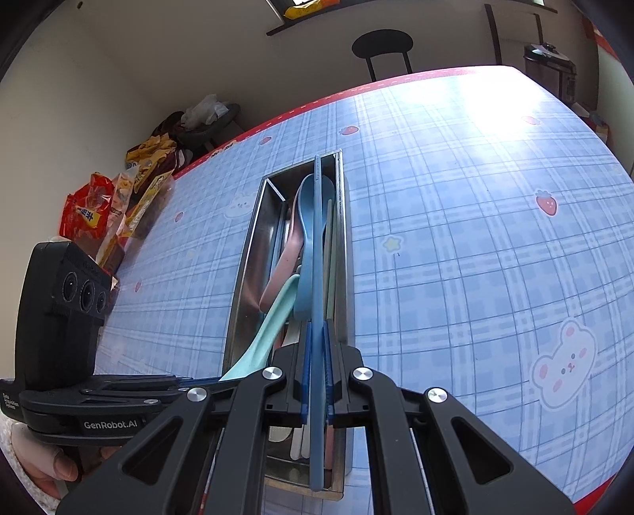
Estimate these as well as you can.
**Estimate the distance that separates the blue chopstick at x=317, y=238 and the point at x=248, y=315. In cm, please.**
9.1 centimetres

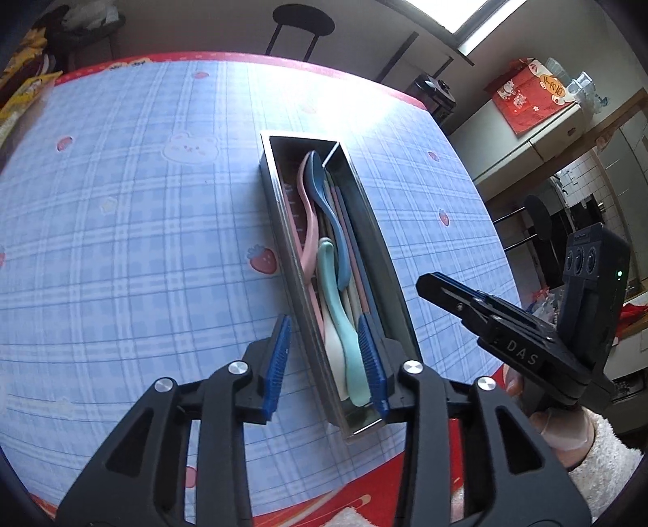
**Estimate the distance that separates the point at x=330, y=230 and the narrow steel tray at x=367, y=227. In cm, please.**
3.6 centimetres

